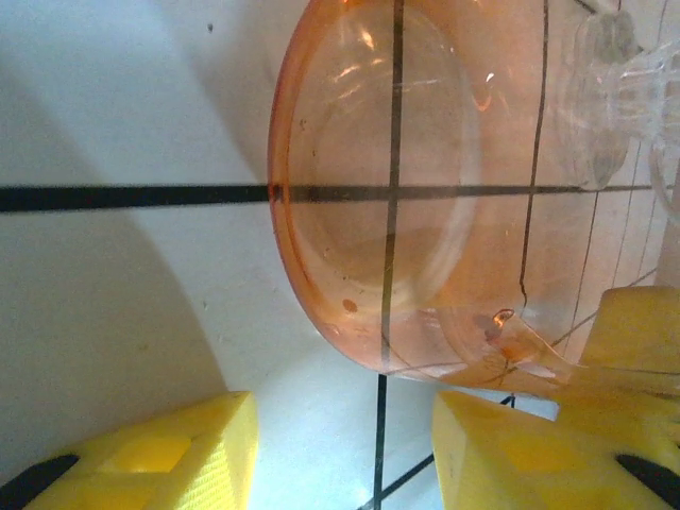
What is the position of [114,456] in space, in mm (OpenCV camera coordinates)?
(-35, 31, 65)

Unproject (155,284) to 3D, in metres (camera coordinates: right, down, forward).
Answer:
(-0.033, 0.005, 0.077)

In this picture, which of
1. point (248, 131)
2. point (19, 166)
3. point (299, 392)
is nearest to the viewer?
point (19, 166)

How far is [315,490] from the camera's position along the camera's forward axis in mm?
116

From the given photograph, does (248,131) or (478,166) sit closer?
(248,131)

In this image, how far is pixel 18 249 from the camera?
2.44 inches

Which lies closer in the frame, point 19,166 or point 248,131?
point 19,166

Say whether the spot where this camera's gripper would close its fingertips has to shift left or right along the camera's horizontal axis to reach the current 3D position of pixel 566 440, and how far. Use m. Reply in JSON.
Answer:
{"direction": "right", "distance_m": 0.037}

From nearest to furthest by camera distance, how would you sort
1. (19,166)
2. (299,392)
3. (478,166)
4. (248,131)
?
(19,166), (248,131), (299,392), (478,166)

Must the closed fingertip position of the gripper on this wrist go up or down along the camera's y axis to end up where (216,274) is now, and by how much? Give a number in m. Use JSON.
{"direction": "up", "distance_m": 0.031}

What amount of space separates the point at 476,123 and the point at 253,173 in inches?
3.47

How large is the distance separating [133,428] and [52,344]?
0.020 m

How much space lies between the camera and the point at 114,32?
0.066 m

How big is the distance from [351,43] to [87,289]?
0.255ft

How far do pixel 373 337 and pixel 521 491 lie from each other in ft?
0.226

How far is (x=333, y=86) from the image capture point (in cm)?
9.8

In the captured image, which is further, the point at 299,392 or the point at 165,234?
the point at 299,392

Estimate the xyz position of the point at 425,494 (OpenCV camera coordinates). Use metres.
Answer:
(0.033, 0.091, 0.159)

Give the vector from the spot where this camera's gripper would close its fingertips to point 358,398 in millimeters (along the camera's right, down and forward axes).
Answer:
(5, 7, 29)

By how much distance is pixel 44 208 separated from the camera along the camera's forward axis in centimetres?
6.3

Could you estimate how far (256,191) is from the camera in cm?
8.8

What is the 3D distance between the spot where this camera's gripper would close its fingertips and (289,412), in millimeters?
18

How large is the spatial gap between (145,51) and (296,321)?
6.3 cm

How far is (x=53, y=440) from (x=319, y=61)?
0.293 ft

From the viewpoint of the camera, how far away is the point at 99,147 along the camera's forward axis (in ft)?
0.220

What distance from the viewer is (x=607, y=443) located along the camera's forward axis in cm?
6.8

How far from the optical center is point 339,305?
11.1 centimetres
